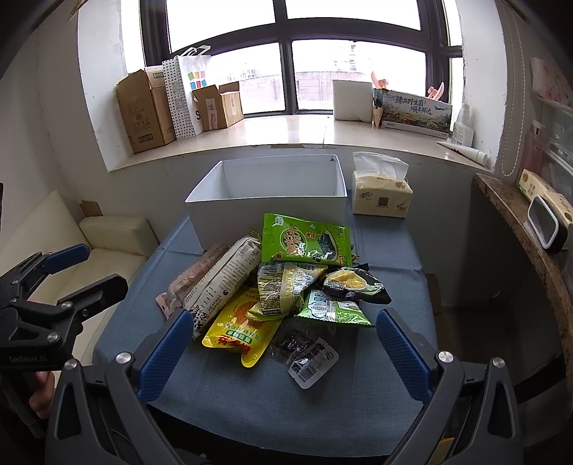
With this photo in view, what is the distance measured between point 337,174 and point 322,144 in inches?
5.14

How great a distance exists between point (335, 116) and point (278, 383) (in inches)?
35.93

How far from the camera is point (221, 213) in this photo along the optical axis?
14.79 inches

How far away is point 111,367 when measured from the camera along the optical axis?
2.15 inches

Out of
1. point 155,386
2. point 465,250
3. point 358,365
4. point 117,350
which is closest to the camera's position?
point 155,386

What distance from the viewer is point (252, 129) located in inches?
28.96

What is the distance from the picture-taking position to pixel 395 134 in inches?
23.98

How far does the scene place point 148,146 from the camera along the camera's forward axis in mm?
802

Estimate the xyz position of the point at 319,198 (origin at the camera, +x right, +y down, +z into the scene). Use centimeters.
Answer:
(5.8, -7.7, 33.6)

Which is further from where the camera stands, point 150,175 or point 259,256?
point 150,175

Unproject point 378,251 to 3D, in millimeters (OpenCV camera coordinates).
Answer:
(184, 8, 397)

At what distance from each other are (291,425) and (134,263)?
0.943 meters

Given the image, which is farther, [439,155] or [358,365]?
[439,155]

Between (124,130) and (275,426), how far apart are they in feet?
3.941

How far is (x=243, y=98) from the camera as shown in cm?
94.5

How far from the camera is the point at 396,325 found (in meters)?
0.088

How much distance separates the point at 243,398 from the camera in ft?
0.756

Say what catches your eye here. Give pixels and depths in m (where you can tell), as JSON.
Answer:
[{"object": "stone counter", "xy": [527, 231]}, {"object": "open white box", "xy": [269, 207], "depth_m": 0.357}, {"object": "tissue box", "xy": [381, 195], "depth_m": 0.439}, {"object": "black-and-yellow packet", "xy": [353, 283], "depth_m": 0.274}, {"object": "small clear packet", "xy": [308, 354]}, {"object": "green packet", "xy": [304, 240], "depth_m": 0.327}]
